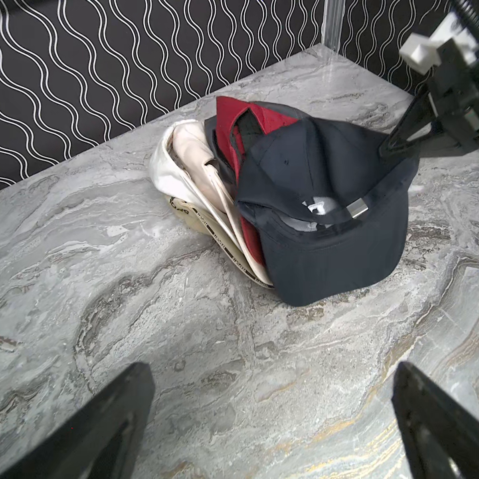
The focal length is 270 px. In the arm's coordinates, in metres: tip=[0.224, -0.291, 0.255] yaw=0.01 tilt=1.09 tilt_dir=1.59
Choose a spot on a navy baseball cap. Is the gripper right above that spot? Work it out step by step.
Navy baseball cap: pixel (330, 248)
Going straight down, the gripper lands at: (277, 414)
Offset right in the image ~ 0.058 m
Offset up in the image ~ 0.132 m
Image right, in the arm's axes = (cos(yaw), sin(yaw)) = (cos(0.01), sin(0.01)) = (1.000, 0.010)
Image up, in the arm's axes = (-sin(yaw), cos(yaw)) = (-0.010, 1.000)
Move = offset right * image right + offset up * image up = 0.058 * (1.000, 0.010) + 0.132 * (-0.010, 1.000) = (0.057, 0.133) m
New position = tip + move = (0.224, -0.291) + (0.057, 0.133) = (0.281, -0.158) m
Distance to move = sqrt(0.057**2 + 0.133**2) = 0.145 m
Lined up (within 0.02 m)? 0.145 >= 0.02, so no
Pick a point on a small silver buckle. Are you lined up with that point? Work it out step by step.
Small silver buckle: pixel (357, 208)
Going straight down, the gripper lands at: (277, 414)
Offset right in the image ~ 0.090 m
Offset up in the image ~ 0.167 m
Image right, in the arm's axes = (cos(yaw), sin(yaw)) = (cos(0.01), sin(0.01)) = (1.000, 0.010)
Image up, in the arm's axes = (-sin(yaw), cos(yaw)) = (-0.010, 1.000)
Move = offset right * image right + offset up * image up = 0.090 * (1.000, 0.010) + 0.167 * (-0.010, 1.000) = (0.088, 0.168) m
New position = tip + move = (0.224, -0.291) + (0.088, 0.168) = (0.312, -0.123) m
Distance to move = sqrt(0.088**2 + 0.168**2) = 0.190 m
Lined up (within 0.02 m)? 0.190 >= 0.02, so no
